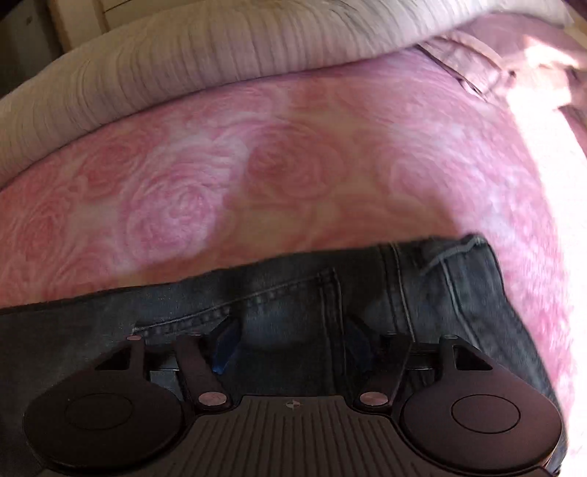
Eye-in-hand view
depth of the point at (400, 218) relative to the point at (225, 277), how much more
0.047 m.

What's the camera depth reading for the point at (99, 284)?
0.208 m.

From where this photo was taken, how far away is the point at (210, 345)?
0.092 m.

How long would a straight line from the point at (255, 220) to the point at (99, 284) be?
0.153 m.

